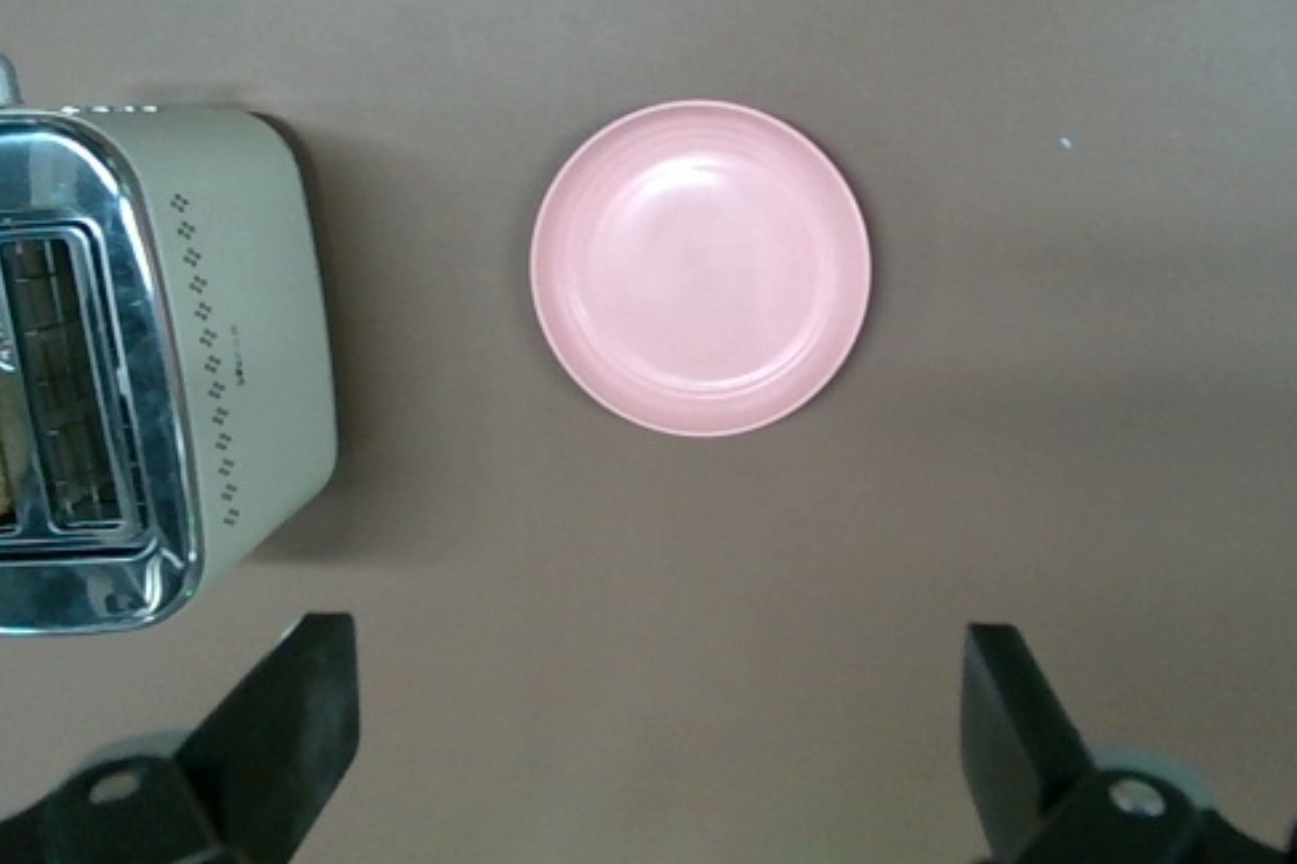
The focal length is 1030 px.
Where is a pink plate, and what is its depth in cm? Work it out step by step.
Location: (702, 253)
Edge pixels: (532, 268), (870, 268)
Size in the image = 870 − 532 = 338 px
True size ≈ 20.0 cm
Depth = focal length × true size ÷ size in the image = 1030 × 20.0 ÷ 338 = 60.9 cm
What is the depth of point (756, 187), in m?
0.613
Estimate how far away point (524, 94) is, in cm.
61.2
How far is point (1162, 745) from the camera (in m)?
0.660
